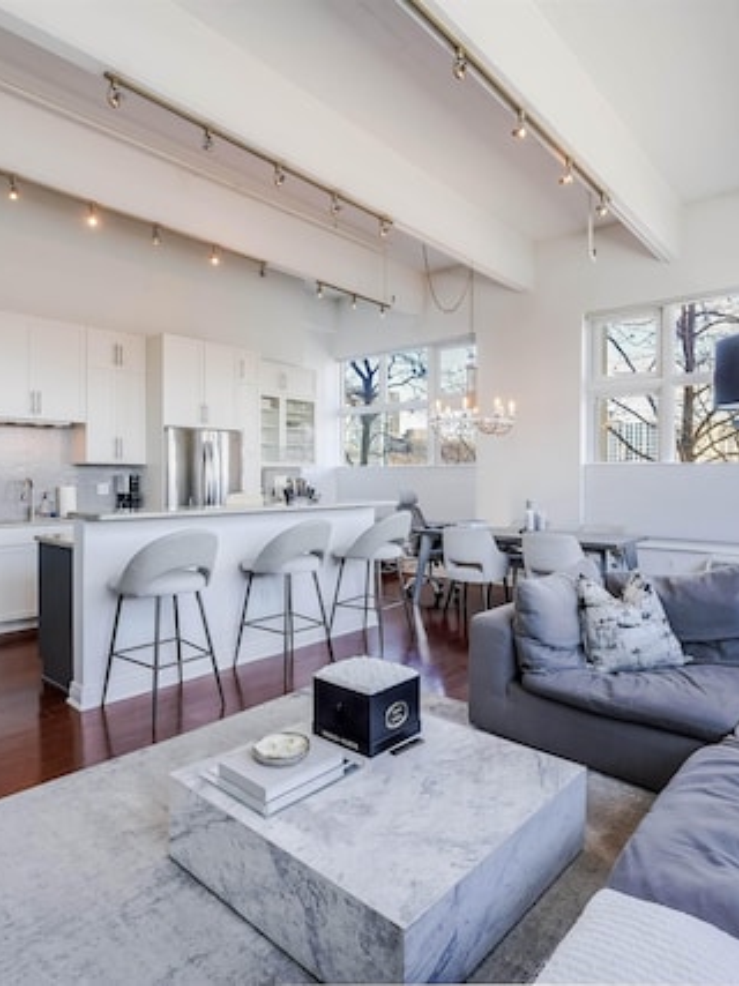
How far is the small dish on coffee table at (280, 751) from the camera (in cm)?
191.6
